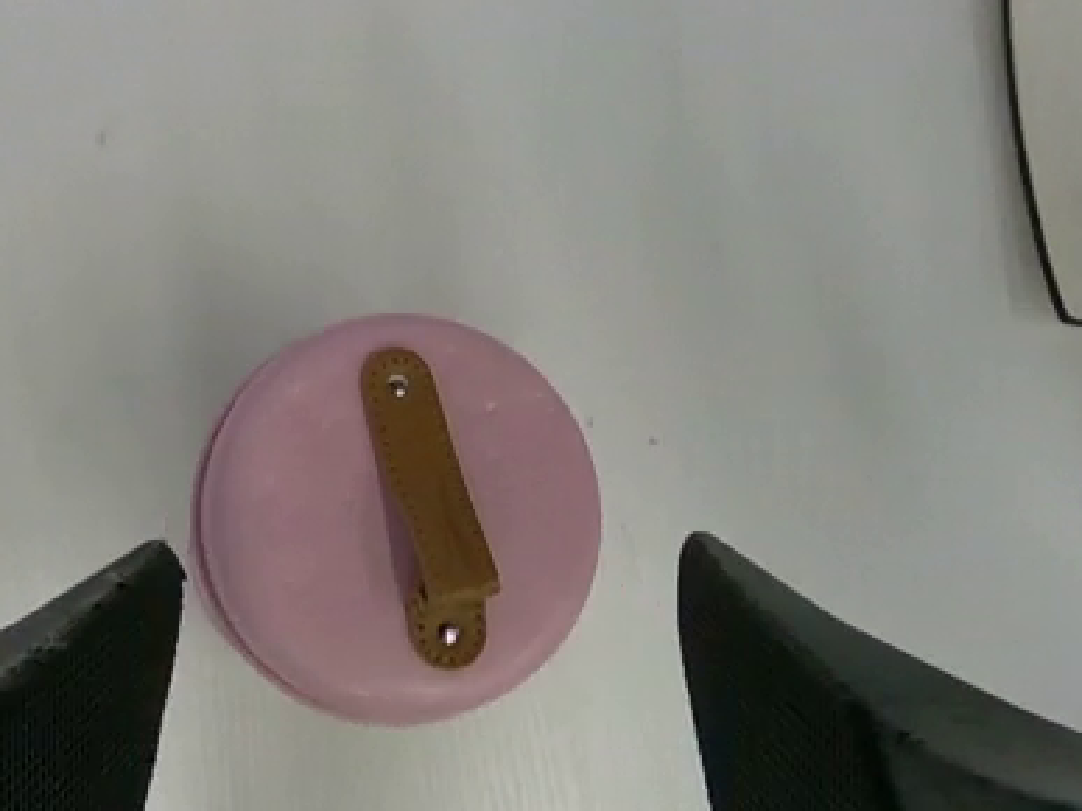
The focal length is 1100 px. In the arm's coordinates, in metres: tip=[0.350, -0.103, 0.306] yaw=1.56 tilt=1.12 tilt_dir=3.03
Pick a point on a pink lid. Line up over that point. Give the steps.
Pink lid: at (297, 557)
Going straight down, the gripper lands at: (312, 615)
Offset right in the picture ≈ -0.003 m
Offset up in the picture ≈ 0.014 m
Picture right, in the arm's axes = (cos(yaw), sin(yaw)) = (cos(1.56), sin(1.56)) = (0.011, 1.000)
Picture up, in the arm's axes = (-sin(yaw), cos(yaw)) = (-1.000, 0.011)
Move = offset right × picture right + offset up × picture up = -0.003 × (0.011, 1.000) + 0.014 × (-1.000, 0.011) = (-0.014, -0.003) m
New position = tip + move = (0.350, -0.103) + (-0.014, -0.003) = (0.336, -0.106) m
Distance to move = √((-0.014)² + (-0.003)²) = 0.014 m
Lined up already (within 0.02 m)? 0.014 < 0.02, so yes
